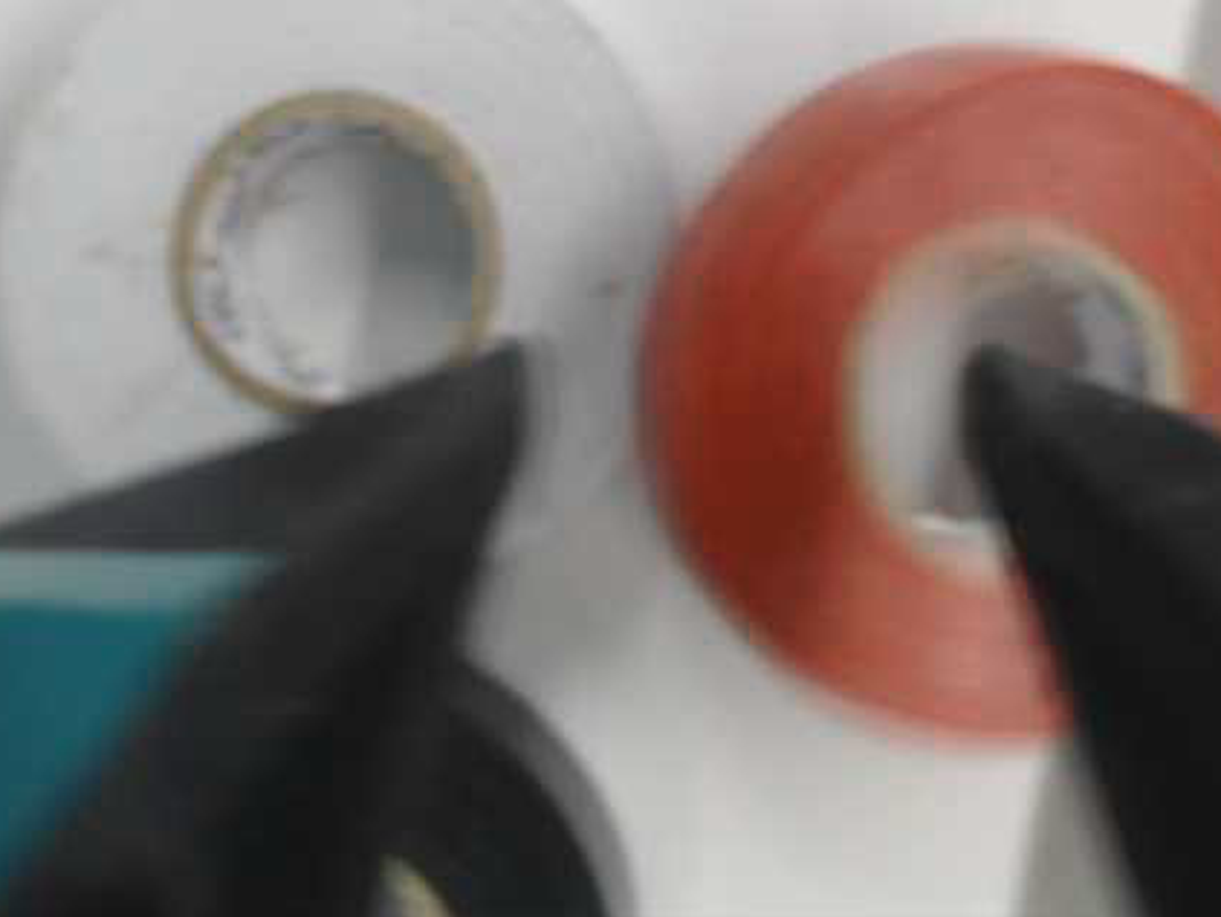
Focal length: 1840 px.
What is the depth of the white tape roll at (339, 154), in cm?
20.1
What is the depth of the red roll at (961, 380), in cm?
18.5
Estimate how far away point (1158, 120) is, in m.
0.184
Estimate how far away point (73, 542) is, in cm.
10.7
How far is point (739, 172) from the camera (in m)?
0.192
